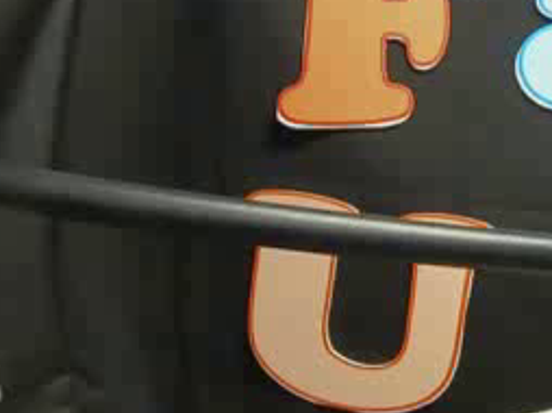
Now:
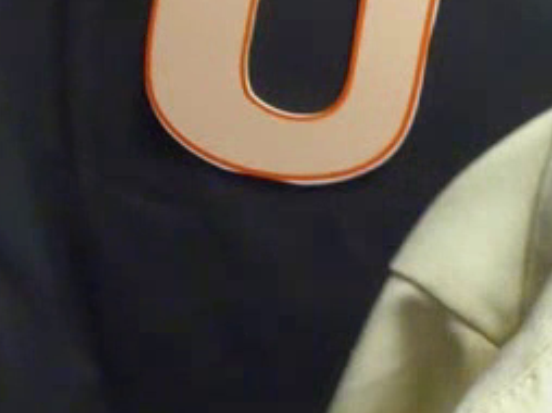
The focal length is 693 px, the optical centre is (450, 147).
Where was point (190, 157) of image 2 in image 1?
[285, 393]
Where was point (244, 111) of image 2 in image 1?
[327, 363]
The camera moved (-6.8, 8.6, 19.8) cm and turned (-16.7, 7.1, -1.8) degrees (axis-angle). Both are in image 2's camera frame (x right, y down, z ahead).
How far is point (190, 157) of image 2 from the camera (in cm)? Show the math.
In image 1: (285, 393)
Lens distortion: too large to triangulate
Depth by eye ≈ 64.5 cm
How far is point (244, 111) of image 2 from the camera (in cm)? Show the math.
In image 1: (327, 363)
Lens distortion: too large to triangulate
Depth by eye ≈ 63.6 cm
